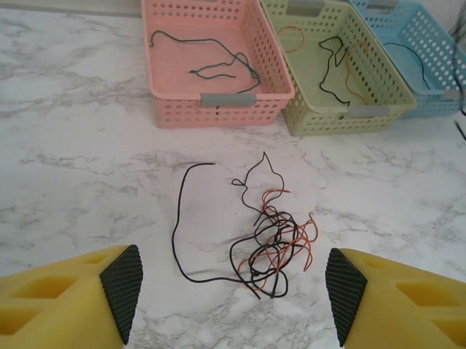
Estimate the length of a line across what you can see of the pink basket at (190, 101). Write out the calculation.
Real size ~ 23.5 cm
Opposite edges: (148, 64), (283, 60)
Size in pixels = sqrt((283 - 148)**2 + (64 - 60)**2) = 135 px
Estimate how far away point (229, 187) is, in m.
0.416
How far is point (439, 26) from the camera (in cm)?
62.7
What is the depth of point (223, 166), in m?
0.433
